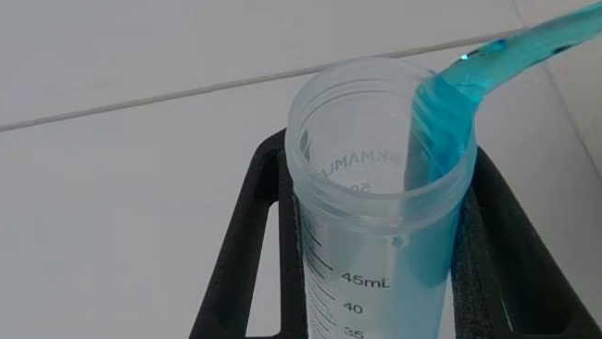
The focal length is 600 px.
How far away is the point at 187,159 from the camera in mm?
387

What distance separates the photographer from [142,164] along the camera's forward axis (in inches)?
15.18

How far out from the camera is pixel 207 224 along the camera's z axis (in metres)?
0.36

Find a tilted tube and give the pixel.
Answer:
(377, 253)

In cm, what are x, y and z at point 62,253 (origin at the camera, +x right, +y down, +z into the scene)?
(-14.1, 5.0, 35.8)

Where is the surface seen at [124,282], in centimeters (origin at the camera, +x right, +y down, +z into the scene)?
(-10.2, 6.5, 34.9)

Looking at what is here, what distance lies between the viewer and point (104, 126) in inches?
15.73

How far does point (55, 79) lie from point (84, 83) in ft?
0.07

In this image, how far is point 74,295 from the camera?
0.35 metres

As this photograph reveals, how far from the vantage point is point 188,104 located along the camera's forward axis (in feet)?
1.34

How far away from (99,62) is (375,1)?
0.667ft

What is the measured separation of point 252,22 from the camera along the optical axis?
0.44 m

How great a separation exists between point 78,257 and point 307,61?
19.6 cm

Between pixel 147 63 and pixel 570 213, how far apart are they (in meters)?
0.30

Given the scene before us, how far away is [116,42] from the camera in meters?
0.43

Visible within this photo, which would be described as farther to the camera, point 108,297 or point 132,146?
point 132,146

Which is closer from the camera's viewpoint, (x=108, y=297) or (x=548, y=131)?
(x=108, y=297)

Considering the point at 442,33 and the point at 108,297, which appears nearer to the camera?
the point at 108,297
